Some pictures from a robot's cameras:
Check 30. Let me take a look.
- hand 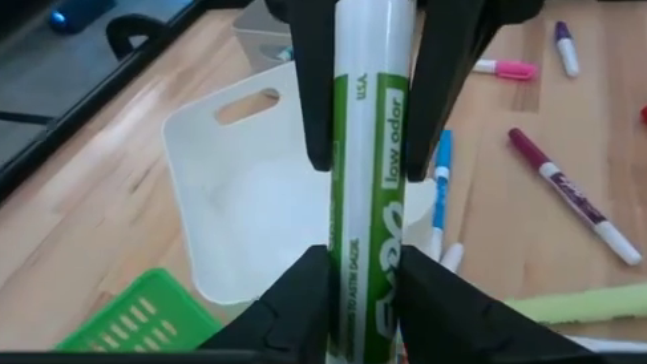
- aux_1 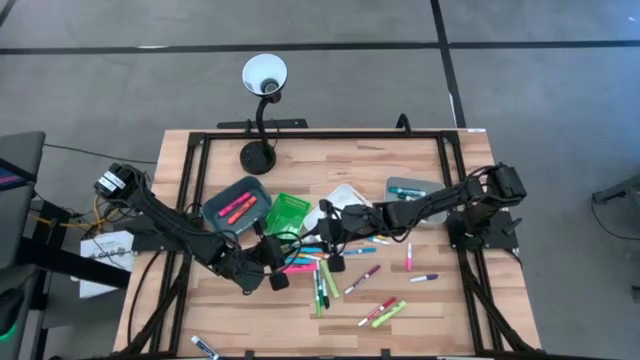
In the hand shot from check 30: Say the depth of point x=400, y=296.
9.5 centimeters
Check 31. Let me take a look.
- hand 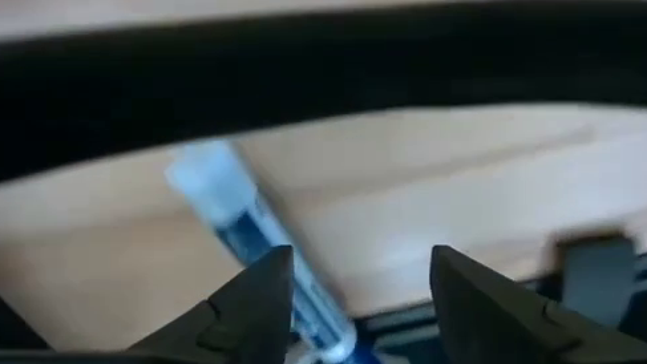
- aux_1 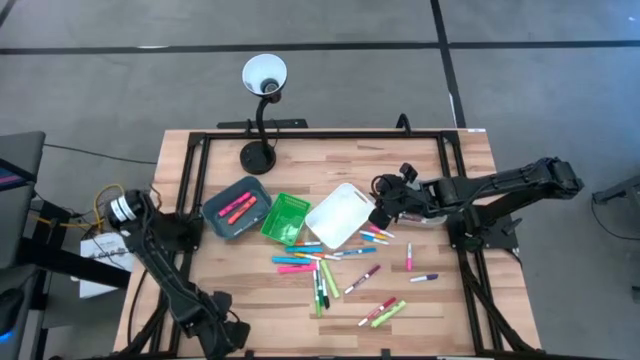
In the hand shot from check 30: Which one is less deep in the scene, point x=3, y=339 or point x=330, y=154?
point x=330, y=154
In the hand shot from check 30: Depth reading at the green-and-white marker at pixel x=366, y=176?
9.2 centimeters
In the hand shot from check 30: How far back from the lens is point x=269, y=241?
33.3 centimeters
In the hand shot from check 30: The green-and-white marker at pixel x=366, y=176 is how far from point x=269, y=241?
25.1 centimeters
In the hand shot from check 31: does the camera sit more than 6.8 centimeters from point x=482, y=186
yes
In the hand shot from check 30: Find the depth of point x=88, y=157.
47.4 centimeters
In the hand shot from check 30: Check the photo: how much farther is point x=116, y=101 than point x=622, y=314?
30.9 centimeters
